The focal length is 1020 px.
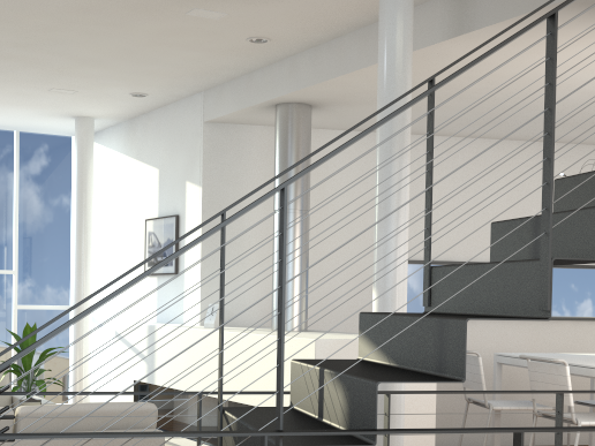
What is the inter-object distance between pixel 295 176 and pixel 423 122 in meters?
4.29

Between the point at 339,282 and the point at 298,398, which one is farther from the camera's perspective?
the point at 339,282

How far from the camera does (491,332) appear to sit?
7.31 meters

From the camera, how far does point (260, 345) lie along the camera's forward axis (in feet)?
17.8

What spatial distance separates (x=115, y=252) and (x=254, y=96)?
2488 mm

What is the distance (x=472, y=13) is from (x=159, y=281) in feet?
11.9

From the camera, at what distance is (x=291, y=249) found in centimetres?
610

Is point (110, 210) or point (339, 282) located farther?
point (110, 210)

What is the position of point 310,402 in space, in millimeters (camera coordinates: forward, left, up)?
(3236, -43, -575)

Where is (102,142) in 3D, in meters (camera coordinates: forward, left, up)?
(8.59, 1.63, 0.66)

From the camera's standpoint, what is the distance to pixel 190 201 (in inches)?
276

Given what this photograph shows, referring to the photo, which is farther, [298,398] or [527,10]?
[527,10]

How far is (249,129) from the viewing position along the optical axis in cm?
697

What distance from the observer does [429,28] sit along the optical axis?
15.7 feet

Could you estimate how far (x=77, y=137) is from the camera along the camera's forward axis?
313 inches

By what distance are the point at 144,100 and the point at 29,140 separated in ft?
6.39

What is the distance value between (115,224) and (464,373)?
19.3ft

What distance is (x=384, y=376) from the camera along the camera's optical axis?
9.19 feet

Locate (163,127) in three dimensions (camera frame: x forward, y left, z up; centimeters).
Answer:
(748, 97, 68)

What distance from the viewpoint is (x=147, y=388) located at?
677cm

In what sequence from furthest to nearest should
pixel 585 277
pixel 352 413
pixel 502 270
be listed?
pixel 585 277, pixel 502 270, pixel 352 413

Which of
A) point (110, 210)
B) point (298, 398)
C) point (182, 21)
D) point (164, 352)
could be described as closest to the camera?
point (298, 398)

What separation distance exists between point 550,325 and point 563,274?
1.34 feet
